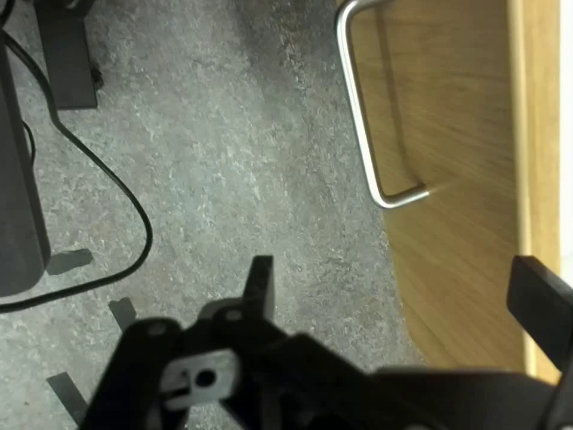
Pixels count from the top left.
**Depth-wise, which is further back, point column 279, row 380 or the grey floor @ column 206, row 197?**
the grey floor @ column 206, row 197

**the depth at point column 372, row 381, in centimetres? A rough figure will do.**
8 centimetres

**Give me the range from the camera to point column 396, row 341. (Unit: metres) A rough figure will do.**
1.32 metres

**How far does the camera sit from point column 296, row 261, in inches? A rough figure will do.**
45 inches

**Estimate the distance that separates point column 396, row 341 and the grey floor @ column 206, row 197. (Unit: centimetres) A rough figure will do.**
74 centimetres

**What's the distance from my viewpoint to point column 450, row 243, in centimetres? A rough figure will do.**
24 centimetres

